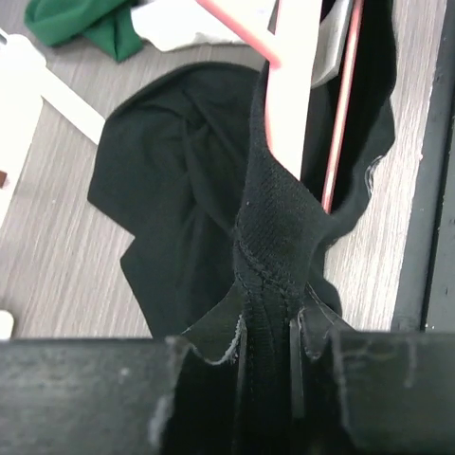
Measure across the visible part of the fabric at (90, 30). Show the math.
Real size ~ 12.9 cm
Endpoints: (30, 30), (134, 30)
Apparent size = 134 - 30 = 104 px
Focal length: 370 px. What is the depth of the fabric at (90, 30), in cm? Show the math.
Distance = focal length * real size / apparent size = 370 * 12.9 / 104 = 45.9 cm
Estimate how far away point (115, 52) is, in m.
0.49
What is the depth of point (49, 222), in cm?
46.7
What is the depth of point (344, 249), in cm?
42.4
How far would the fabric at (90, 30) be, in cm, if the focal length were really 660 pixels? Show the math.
Distance = focal length * real size / apparent size = 660 * 12.9 / 104 = 81.9 cm
